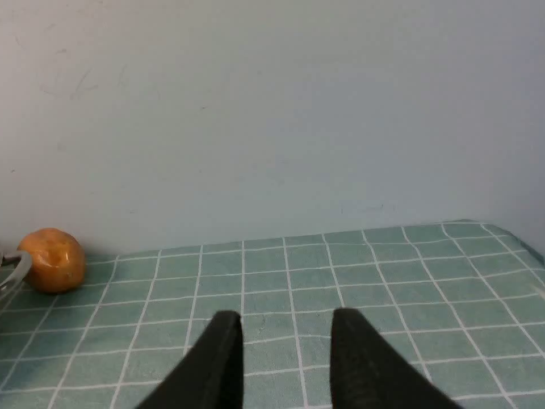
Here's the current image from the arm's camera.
the point at (104,96) depth estimate:
52 cm.
distance between the point at (327,371) and the point at (462,37):
34 cm.
true distance the point at (183,99) to the point at (165,243):
17 cm.
the point at (389,294) z distance from camera:
47 cm.
the point at (327,371) camera depth:
38 cm.
the point at (393,258) depth value:
52 cm.
the point at (183,99) camera depth:
52 cm.
